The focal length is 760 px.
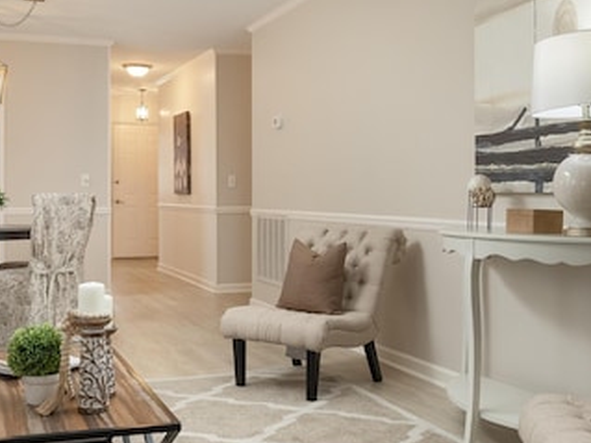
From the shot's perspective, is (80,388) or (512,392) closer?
(80,388)

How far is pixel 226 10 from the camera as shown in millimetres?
6207

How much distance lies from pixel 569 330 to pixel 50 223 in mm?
3377

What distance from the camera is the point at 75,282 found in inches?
209

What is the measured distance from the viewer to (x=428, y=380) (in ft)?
14.2

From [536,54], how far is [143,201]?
913cm

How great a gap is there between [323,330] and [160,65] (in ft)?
19.1

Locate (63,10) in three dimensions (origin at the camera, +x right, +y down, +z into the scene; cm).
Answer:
(-189, -172, 603)

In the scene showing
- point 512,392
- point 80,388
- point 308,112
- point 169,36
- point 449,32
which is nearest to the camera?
point 80,388

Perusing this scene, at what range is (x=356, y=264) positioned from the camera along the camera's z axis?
4.36 m

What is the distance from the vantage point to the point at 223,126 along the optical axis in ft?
26.2

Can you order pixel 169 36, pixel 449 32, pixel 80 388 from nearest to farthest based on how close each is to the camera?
pixel 80 388 < pixel 449 32 < pixel 169 36

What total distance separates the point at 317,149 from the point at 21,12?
2715 millimetres

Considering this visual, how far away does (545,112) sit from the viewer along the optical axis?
292cm

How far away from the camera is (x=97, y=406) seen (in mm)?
2202

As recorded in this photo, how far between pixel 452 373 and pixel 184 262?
5.32 metres

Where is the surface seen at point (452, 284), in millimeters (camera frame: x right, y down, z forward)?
(834, 335, 4200)

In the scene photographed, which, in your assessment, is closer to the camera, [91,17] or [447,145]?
[447,145]

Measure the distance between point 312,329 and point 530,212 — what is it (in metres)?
1.24

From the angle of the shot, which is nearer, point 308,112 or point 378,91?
point 378,91

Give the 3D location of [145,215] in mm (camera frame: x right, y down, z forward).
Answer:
(-2299, -85, 11505)

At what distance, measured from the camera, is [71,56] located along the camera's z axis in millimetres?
7246

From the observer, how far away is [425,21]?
4.37m
